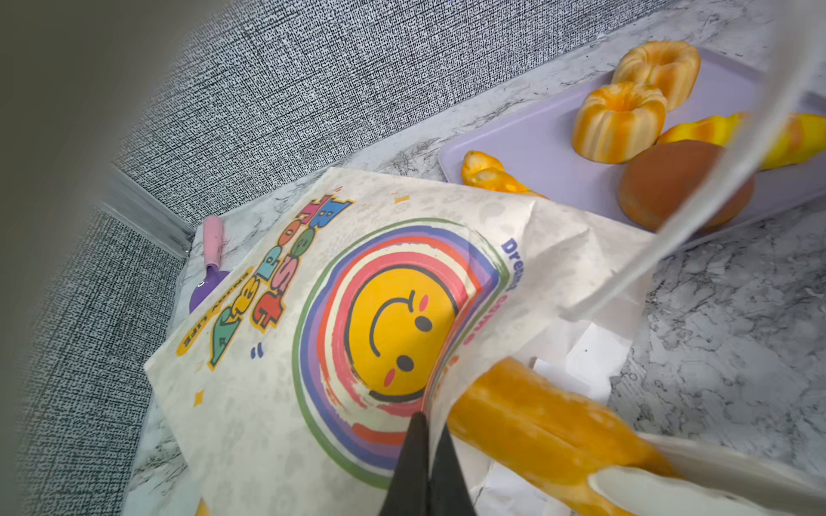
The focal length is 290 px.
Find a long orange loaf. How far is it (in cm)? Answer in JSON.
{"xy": [536, 415], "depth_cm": 14.0}
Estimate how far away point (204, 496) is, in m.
0.138
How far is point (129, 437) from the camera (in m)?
0.359
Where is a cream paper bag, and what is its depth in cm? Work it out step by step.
Position in the image: (268, 402)
Endpoints: (201, 492), (500, 193)
Apparent span = sqrt((500 - 201)^2 + (492 - 193)^2) = 423 px
True span: about 20.3 cm
Distance = focal length * true span / apparent span = 290 * 20.3 / 423 = 13.9 cm
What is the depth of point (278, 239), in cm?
21.0
